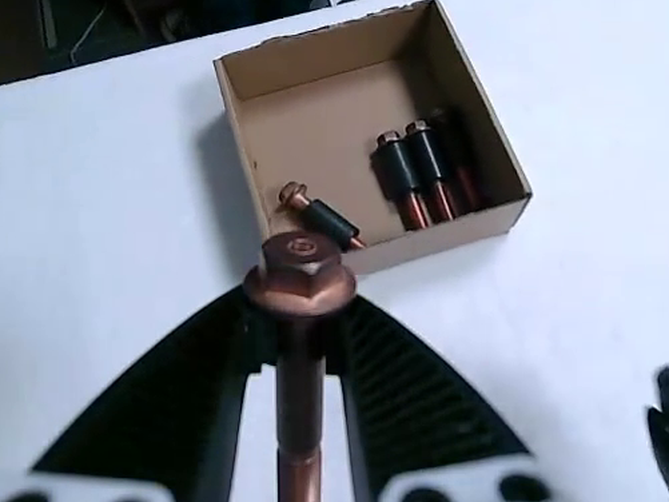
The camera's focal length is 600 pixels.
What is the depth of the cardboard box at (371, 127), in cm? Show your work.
Physical size ≈ 16.0 cm
Edges: (342, 25), (409, 260)
Size in the image = √((409 − 342)² + (260 − 25)²) = 244 px
Depth = focal length × physical size ÷ size in the image = 600 × 16.0 ÷ 244 = 39.3 cm
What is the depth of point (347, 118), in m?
0.420
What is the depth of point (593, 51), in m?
0.432
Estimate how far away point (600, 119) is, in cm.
41.0
